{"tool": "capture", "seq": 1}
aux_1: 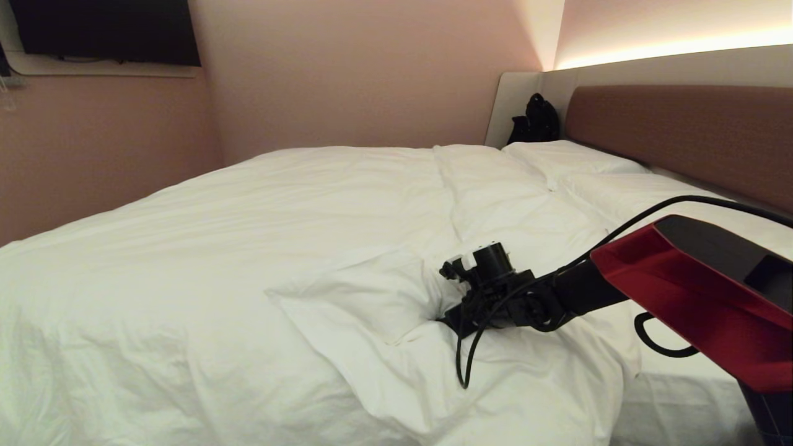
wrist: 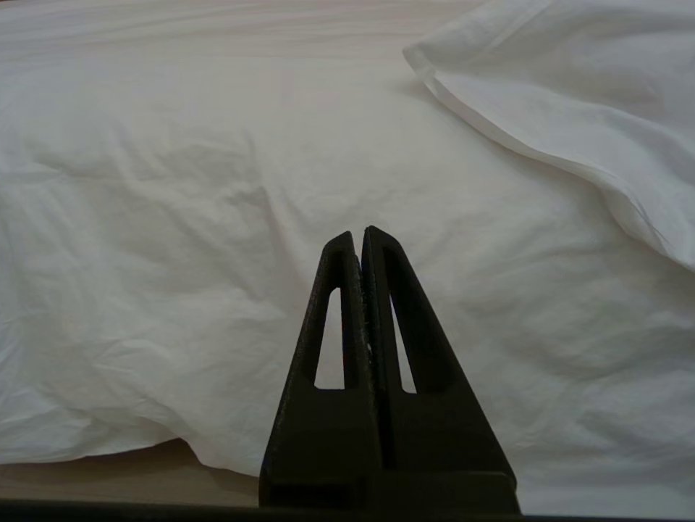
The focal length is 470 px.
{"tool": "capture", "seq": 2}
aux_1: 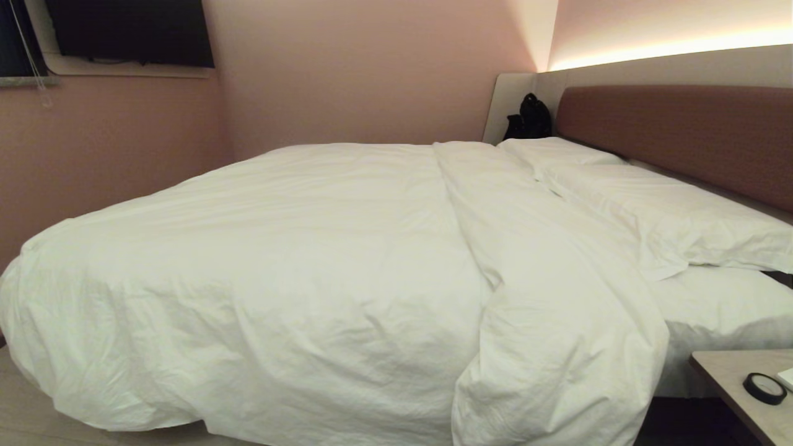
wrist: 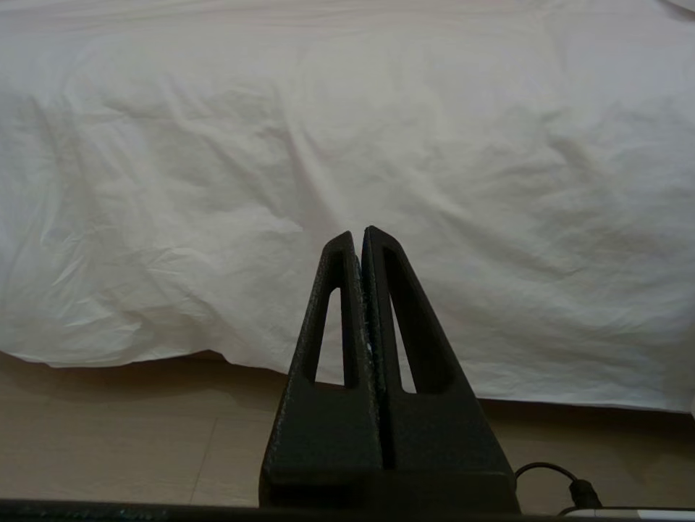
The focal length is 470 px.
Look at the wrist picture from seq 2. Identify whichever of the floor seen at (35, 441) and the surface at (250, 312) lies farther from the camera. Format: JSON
{"result": "floor seen at (35, 441)"}
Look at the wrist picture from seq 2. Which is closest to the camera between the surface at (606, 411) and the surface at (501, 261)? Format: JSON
{"result": "surface at (501, 261)"}
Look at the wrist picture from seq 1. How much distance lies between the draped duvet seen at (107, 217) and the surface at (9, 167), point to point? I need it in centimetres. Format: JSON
{"result_cm": 10.8}
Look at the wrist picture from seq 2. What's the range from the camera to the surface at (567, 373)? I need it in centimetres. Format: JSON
{"result_cm": 63.5}
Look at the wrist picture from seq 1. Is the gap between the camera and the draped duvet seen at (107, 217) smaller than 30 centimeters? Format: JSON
{"result": false}
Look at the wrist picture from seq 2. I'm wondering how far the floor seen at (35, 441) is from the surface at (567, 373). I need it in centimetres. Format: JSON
{"result_cm": 86.6}
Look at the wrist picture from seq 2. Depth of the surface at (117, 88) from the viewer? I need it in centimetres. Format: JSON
{"result_cm": 56.2}
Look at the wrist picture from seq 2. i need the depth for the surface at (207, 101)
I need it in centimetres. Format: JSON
{"result_cm": 55.5}
